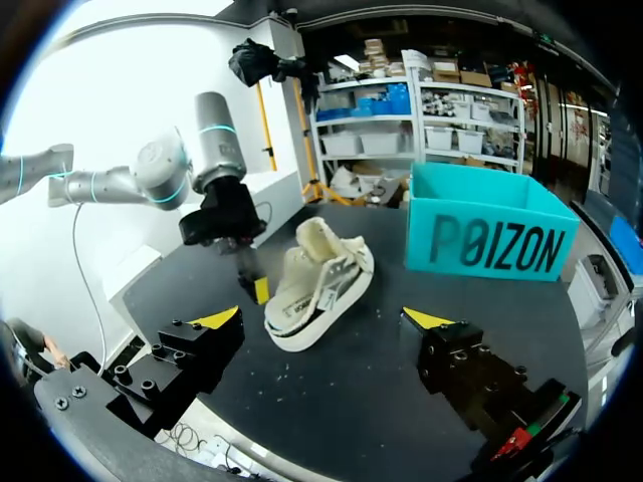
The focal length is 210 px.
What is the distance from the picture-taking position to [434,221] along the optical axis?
33.0cm

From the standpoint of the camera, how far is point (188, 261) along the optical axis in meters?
0.569

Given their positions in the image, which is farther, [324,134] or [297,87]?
[324,134]

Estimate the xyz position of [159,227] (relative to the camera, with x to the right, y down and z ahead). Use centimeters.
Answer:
(-123.8, -8.5, 125.6)

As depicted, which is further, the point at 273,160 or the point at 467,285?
the point at 273,160

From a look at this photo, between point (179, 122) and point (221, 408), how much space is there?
45.8 cm

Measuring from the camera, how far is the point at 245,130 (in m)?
1.868

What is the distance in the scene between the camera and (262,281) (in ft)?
0.952

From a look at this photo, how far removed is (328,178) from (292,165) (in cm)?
59.6

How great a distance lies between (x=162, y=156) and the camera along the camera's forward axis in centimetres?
25.2

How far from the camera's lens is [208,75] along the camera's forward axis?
1308 millimetres

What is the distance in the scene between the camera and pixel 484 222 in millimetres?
286

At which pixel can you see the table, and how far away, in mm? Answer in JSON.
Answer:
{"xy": [352, 403], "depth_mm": 208}

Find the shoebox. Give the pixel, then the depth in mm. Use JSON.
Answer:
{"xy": [489, 236], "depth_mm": 292}

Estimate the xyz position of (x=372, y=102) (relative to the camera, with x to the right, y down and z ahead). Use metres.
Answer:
(0.513, -1.426, 1.864)

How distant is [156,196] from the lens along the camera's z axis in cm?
28.8

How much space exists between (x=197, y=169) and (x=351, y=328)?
1.115ft

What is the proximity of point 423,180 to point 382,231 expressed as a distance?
202mm

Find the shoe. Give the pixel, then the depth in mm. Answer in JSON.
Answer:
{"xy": [319, 286], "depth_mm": 308}
